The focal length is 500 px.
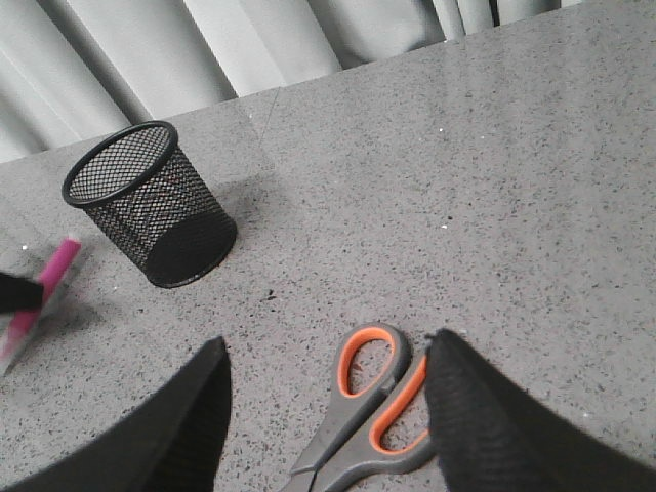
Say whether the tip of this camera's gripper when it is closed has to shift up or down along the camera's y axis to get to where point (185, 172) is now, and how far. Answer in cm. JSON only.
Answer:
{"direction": "up", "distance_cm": 7.6}

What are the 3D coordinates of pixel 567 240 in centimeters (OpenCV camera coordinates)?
(13.7, 0.3, 29.4)

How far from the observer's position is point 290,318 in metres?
0.327

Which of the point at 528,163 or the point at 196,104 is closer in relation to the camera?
the point at 528,163

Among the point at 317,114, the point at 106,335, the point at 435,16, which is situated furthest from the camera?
the point at 435,16

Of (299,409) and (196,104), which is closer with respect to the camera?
(299,409)

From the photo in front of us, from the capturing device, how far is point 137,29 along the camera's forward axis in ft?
1.817

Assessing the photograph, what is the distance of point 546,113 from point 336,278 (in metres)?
0.203

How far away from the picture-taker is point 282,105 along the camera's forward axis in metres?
0.539

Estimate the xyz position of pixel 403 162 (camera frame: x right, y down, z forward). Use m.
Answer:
(0.057, -0.058, 0.400)

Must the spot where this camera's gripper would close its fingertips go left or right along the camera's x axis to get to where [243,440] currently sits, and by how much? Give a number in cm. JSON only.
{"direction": "left", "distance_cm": 4.9}

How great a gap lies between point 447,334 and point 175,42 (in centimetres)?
55.5

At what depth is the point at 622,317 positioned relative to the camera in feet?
0.824

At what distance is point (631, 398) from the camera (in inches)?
8.83

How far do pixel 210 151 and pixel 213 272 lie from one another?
183mm

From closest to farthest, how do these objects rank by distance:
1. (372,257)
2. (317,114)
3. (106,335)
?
(372,257)
(106,335)
(317,114)

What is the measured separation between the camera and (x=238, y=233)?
409 mm

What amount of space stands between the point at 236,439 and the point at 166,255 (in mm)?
150

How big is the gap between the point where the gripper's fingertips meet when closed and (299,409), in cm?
17.5

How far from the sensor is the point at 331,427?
25.2 cm

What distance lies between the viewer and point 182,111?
627 millimetres

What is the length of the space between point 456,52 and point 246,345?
1.132ft

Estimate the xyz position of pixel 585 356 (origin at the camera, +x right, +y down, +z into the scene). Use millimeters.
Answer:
(123, 58, 244)

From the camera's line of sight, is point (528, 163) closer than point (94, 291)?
Yes

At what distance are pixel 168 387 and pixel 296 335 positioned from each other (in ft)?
0.753

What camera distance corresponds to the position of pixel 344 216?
37.8 centimetres

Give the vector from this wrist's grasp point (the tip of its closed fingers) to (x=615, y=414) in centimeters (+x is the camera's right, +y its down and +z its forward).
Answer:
(12.4, 4.7, 10.5)
